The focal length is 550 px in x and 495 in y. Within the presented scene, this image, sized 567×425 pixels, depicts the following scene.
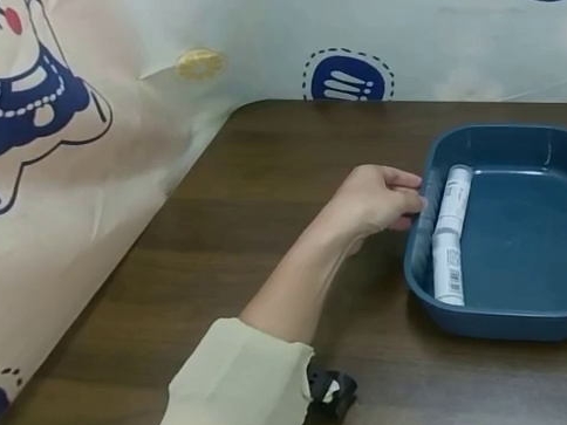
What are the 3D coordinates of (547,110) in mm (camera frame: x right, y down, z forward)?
(347, -147, 677)

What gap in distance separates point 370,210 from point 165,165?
14.09 inches

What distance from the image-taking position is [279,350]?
0.371 metres

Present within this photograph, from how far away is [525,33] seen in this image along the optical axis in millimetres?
568

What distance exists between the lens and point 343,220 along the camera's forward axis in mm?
406

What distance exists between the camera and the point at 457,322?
44.4cm

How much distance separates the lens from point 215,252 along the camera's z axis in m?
0.605

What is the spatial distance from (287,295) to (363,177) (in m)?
0.117

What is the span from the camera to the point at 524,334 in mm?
424

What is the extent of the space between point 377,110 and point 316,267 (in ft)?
1.346

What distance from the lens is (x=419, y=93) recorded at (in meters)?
0.707

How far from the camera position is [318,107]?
775 mm

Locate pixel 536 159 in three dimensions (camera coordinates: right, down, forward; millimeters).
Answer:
(247, -54, 514)

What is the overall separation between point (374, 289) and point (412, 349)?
75 mm

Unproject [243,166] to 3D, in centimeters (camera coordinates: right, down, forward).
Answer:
(-4.7, -6.2, 70.6)

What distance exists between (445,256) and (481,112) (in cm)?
33.6

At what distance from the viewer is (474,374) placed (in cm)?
42.5
